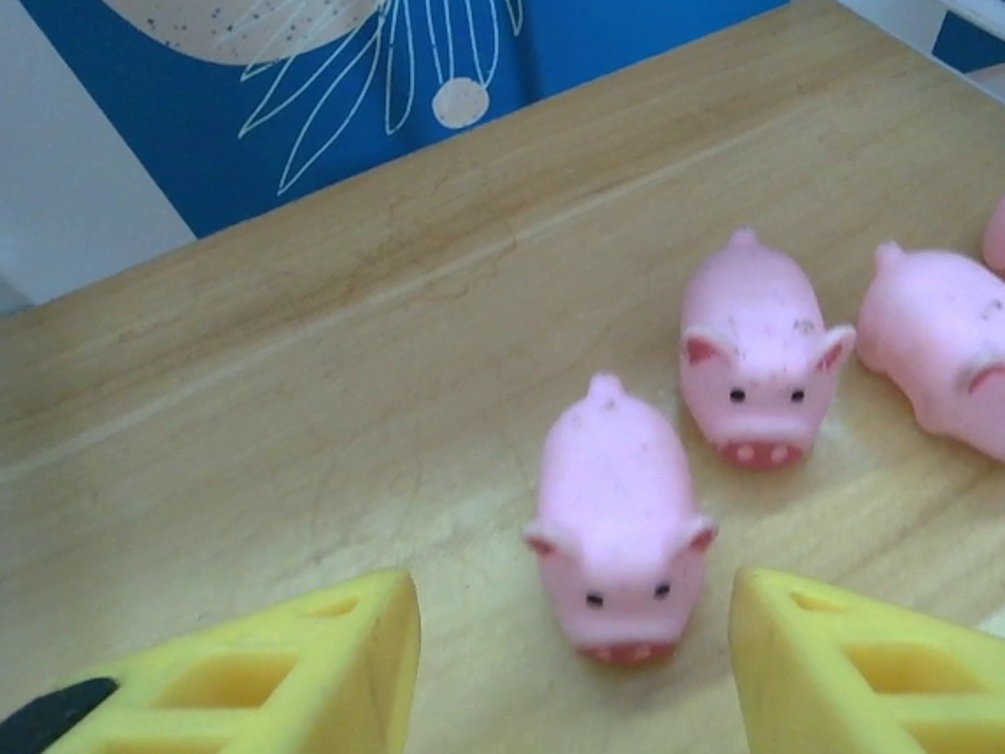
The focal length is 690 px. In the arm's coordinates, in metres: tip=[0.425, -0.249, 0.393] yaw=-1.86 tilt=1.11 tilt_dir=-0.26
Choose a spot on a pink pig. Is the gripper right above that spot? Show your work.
Pink pig: pixel (621, 539)
Spot straight below the gripper: (586, 660)
Error right in the picture ≈ 0.007 m
Error up in the picture ≈ 0.015 m
Picture right, in the arm's axes = (cos(yaw), sin(yaw)) = (cos(-1.86), sin(-1.86)) = (-0.285, -0.958)
Picture up, in the arm's axes = (-sin(yaw), cos(yaw)) = (0.958, -0.285)
Move = error right × picture right + error up × picture up = 0.007 × (-0.285, -0.958) + 0.015 × (0.958, -0.285) = (0.012, -0.011) m
New position = tip + move = (0.425, -0.249) + (0.012, -0.011) = (0.437, -0.260) m
Length of the move = √(0.012² + (-0.011)²) = 0.016 m
Lined up (within 0.02 m)? 0.016 < 0.02, so yes
